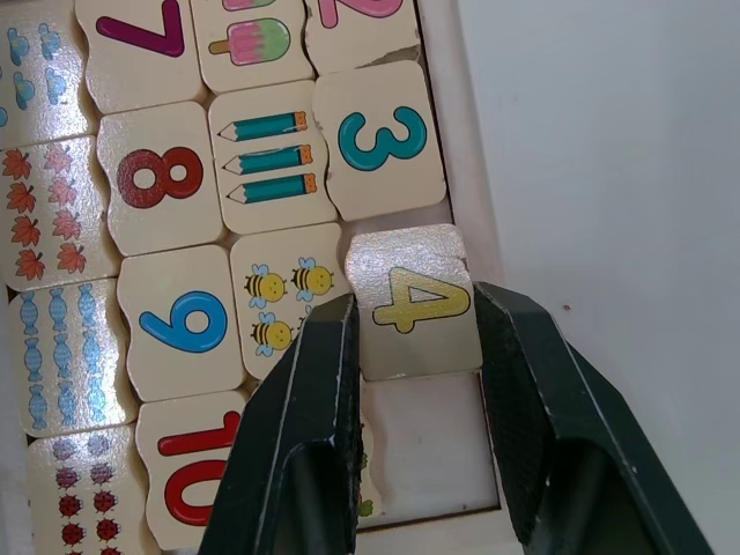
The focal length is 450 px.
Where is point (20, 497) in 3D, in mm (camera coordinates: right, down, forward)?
(-87, 56, 112)

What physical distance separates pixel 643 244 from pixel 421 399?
0.217 ft

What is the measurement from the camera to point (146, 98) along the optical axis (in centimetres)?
10.9

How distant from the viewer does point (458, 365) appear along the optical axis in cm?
9.1

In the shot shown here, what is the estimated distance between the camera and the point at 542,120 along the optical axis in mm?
110

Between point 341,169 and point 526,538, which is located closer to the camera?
point 526,538

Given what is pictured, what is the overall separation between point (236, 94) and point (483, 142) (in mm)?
61

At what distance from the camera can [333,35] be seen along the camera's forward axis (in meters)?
0.108

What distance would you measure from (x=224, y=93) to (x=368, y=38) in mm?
37

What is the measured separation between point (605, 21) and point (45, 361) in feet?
0.528

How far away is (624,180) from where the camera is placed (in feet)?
0.358

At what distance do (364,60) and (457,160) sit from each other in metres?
0.033

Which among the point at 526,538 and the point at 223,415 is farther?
the point at 223,415

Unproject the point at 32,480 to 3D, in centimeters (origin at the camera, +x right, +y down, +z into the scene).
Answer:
(-8.3, 5.1, 11.0)

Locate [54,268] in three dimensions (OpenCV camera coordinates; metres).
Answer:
(-0.077, -0.002, 0.109)

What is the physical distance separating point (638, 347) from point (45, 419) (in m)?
0.146

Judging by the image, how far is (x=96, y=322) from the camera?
0.109 m

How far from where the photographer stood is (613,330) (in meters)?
0.109

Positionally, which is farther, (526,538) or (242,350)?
(242,350)

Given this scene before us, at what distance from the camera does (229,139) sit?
0.356 feet

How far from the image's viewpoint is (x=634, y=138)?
109 millimetres
